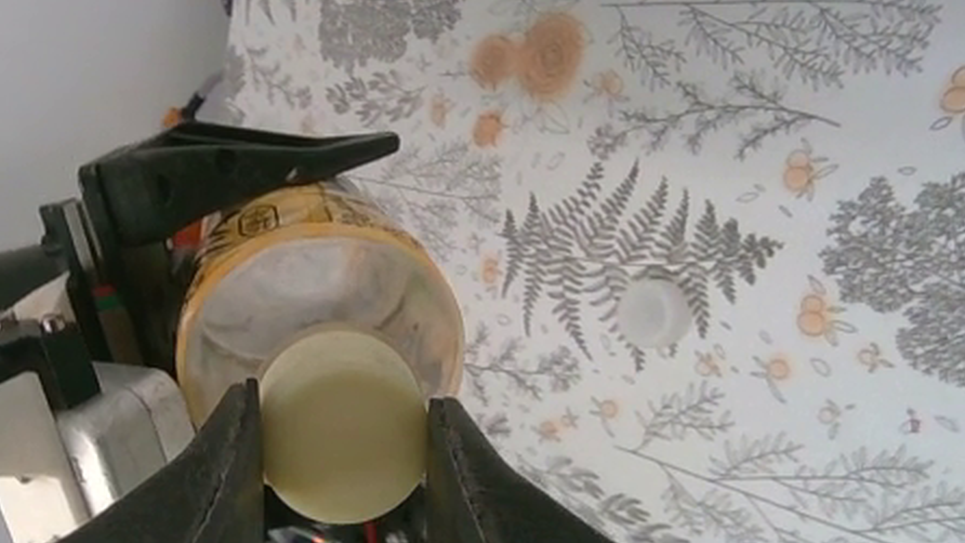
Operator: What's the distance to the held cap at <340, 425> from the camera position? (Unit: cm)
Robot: about 14.0 cm
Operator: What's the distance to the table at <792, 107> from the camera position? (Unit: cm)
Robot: about 35.0 cm
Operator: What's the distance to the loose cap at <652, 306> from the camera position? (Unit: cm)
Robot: about 40.4 cm
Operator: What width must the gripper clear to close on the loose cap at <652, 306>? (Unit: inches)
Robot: about 1.4 in
